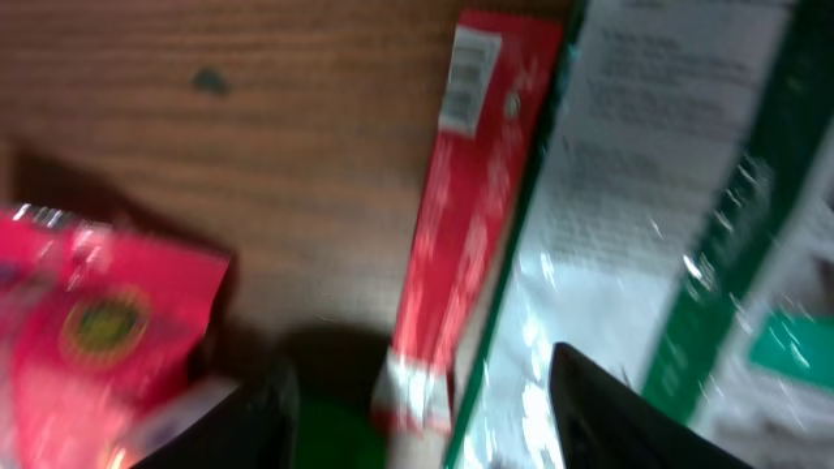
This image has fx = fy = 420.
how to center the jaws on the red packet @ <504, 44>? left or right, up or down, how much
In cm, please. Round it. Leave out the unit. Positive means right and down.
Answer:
(3, -7)
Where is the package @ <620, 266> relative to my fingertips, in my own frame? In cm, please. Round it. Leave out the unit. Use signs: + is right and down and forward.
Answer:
(7, -1, 5)
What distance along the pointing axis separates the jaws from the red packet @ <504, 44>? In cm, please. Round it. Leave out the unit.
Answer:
8
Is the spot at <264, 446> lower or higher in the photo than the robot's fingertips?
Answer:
lower
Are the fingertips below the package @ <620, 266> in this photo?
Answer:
yes
